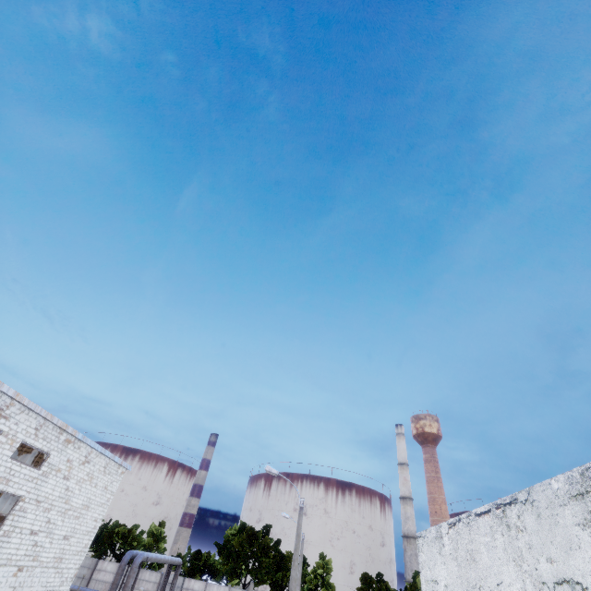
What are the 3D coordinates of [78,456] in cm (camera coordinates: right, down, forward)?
(-1713, 1270, 2328)

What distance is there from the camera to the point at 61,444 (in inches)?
853

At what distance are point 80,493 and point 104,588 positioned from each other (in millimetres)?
23909

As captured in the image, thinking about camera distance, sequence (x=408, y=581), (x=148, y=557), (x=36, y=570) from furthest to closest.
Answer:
(x=408, y=581) → (x=148, y=557) → (x=36, y=570)

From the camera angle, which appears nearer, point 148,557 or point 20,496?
point 20,496

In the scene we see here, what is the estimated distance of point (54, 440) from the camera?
2103 centimetres

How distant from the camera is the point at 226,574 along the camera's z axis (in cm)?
3734

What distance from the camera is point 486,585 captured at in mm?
8047

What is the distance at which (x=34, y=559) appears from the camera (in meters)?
20.3

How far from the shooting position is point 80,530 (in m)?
24.2

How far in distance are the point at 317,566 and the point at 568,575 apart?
46.3 metres

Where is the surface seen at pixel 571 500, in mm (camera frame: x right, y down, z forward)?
(5269, 3910, 5648)

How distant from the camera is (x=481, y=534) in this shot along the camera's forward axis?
334 inches

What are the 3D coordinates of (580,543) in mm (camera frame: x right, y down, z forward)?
(5182, 4510, 5375)

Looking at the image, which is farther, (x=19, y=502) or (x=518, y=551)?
(x=19, y=502)

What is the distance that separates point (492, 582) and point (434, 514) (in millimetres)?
76732

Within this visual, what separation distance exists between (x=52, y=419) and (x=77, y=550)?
1274 centimetres

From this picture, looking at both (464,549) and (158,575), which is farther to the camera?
(158,575)

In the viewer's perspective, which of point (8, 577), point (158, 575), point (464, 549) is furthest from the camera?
point (158, 575)

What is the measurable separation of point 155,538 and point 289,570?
1947 cm

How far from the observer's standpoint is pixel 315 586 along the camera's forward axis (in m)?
37.9

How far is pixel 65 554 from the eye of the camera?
22.9 meters

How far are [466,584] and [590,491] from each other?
651 cm
